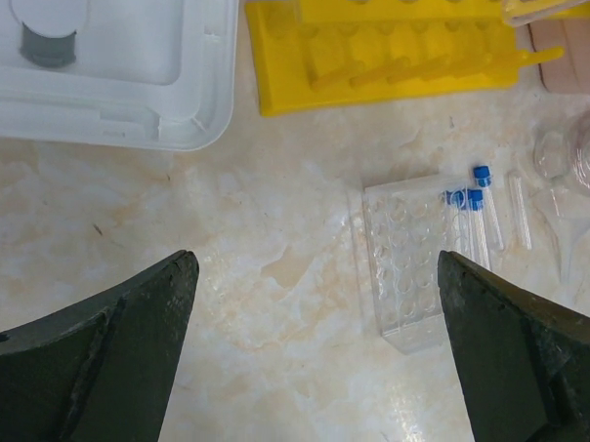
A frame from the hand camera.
[request] Which side of the frame should the arm head for if it wants to touch the blue cap at pixel (x=483, y=171): right or left?
[reply] Right
[request] In a list sorted by decreasing x-coordinate, would an object exactly at the image centre come before or after the blue cap at pixel (x=483, y=171)?
[reply] After
